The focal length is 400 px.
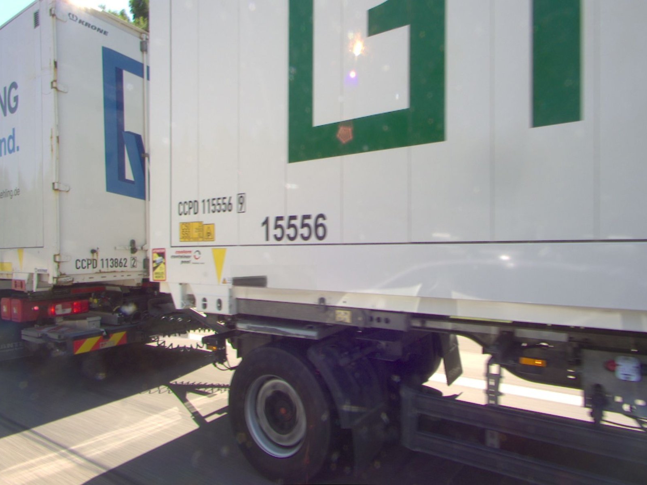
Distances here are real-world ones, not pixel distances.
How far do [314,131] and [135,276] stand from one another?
9.01ft

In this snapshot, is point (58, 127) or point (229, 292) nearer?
point (229, 292)

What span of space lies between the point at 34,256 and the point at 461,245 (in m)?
4.40

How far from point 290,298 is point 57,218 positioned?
9.58ft

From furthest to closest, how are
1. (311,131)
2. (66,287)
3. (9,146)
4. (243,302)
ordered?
(9,146)
(66,287)
(243,302)
(311,131)

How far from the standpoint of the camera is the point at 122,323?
4.14 m

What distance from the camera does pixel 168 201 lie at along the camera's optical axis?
444 centimetres

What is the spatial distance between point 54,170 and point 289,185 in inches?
116

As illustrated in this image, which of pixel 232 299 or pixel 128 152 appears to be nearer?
pixel 232 299

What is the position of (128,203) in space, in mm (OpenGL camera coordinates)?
(-1956, 372, -4018)

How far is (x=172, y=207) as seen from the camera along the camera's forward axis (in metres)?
4.46

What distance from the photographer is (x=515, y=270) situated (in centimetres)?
179

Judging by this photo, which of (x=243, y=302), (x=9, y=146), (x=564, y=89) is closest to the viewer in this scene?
(x=564, y=89)

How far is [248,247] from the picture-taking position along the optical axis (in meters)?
2.64

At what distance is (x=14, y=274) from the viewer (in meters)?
4.63

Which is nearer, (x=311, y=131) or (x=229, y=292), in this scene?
(x=311, y=131)

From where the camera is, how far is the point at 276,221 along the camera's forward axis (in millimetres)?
2516

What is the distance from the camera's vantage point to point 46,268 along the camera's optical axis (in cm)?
414

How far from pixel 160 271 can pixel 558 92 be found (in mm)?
3937

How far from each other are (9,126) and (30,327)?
2242 mm

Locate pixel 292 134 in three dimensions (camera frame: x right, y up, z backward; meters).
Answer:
(-0.19, 0.64, -2.46)

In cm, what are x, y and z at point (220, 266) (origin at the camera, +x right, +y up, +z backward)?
(-71, -16, -275)

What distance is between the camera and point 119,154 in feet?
12.9
